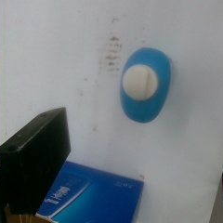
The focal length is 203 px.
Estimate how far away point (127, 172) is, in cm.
41.7
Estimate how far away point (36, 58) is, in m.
0.414
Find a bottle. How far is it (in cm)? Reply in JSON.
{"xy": [146, 84], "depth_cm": 18.2}
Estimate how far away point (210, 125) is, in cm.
36.4
